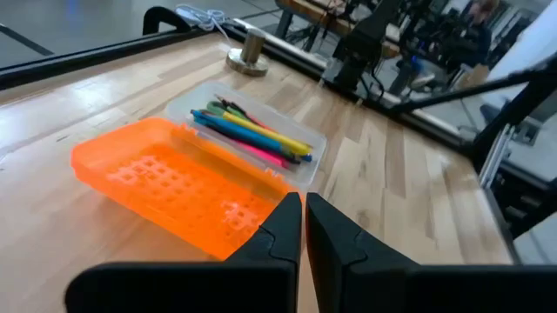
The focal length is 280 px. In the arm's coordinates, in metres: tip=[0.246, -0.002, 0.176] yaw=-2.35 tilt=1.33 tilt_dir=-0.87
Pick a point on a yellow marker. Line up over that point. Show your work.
Yellow marker: at (298, 147)
Spot straight below the gripper: below the image
Error right in the image ≈ 0.070 m
Error up in the image ≈ 0.286 m
Image right, in the arm's axes = (cos(yaw), sin(yaw)) = (cos(-2.35), sin(-2.35)) = (-0.703, -0.711)
Image up, in the arm's axes = (-sin(yaw), cos(yaw)) = (0.711, -0.703)
Move = error right * image right + error up * image up = 0.070 * (-0.703, -0.711) + 0.286 * (0.711, -0.703) = (0.154, -0.251) m
New position = tip + move = (0.246, -0.002) + (0.154, -0.251) = (0.400, -0.253) m
Length of the move = sqrt(0.154^2 + (-0.251)^2) = 0.294 m
Lined up before moving (within 0.02 m)? 0.294 >= 0.02, so no
